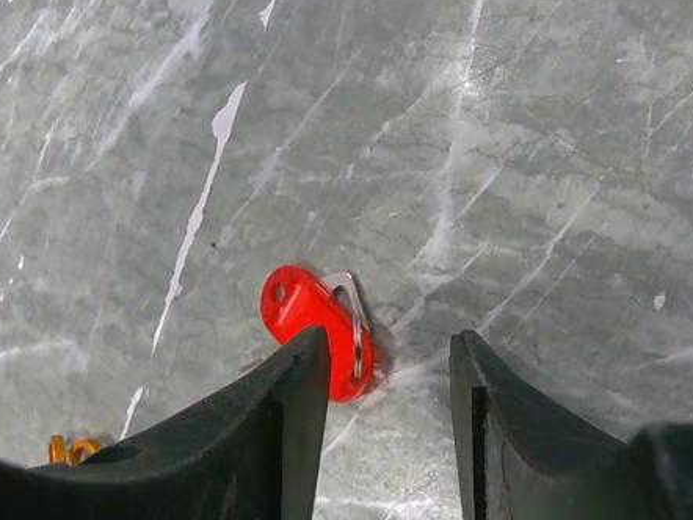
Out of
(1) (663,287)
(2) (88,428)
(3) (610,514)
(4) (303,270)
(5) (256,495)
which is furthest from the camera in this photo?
(2) (88,428)

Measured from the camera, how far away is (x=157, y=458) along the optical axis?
7.5cm

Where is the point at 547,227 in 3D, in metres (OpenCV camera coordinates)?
(0.047, -0.008, 0.141)

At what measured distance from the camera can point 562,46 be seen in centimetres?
14.2

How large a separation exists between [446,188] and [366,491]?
8.4 centimetres

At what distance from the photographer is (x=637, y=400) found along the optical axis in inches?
4.95

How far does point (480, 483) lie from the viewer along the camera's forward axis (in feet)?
0.296

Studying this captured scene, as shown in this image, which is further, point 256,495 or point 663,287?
point 663,287

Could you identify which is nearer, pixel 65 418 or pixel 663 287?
pixel 663 287

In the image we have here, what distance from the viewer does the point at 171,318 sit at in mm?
222

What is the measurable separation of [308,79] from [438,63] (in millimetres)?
46

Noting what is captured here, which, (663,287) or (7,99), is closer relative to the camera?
(663,287)

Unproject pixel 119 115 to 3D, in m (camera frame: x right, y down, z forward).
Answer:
(-0.088, -0.057, 0.251)

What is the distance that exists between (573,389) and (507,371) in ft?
0.120

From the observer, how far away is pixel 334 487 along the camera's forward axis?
6.81 inches

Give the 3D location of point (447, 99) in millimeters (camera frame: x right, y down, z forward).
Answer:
(27, -42, 161)

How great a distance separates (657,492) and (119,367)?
229mm

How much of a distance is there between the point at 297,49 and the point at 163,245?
84 mm

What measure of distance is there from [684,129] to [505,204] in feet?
0.142

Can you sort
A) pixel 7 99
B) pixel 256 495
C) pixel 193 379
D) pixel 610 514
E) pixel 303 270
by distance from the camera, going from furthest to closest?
pixel 7 99
pixel 193 379
pixel 303 270
pixel 256 495
pixel 610 514

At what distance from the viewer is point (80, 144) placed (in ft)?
0.873

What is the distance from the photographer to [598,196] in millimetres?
134

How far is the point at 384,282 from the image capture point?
6.62 inches
